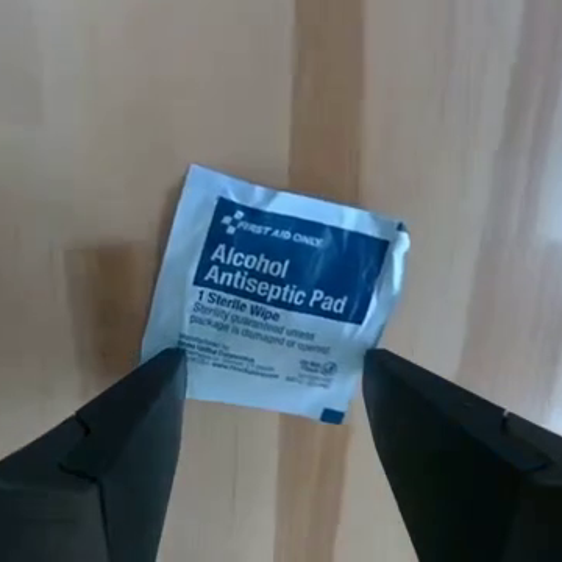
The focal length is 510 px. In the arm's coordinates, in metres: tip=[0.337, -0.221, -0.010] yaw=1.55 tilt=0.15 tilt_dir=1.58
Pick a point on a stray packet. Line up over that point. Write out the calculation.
Stray packet: pixel (280, 280)
Where the gripper would land: (281, 367)
Offset right in the image: about -0.001 m
Offset up in the image: about 0.020 m
Image right, in the arm's axes = (cos(yaw), sin(yaw)) = (cos(1.55), sin(1.55)) = (0.021, 1.000)
Image up, in the arm's axes = (-sin(yaw), cos(yaw)) = (-1.000, 0.021)
Move = offset right * image right + offset up * image up = -0.001 * (0.021, 1.000) + 0.020 * (-1.000, 0.021) = (-0.020, -0.001) m
Target = tip + move = (0.337, -0.221) + (-0.020, -0.001) = (0.317, -0.222) m
Length of the move = sqrt((-0.020)^2 + (-0.001)^2) = 0.02002 m
Lined up already (within 0.02 m)? 0.02002 >= 0.02, so no
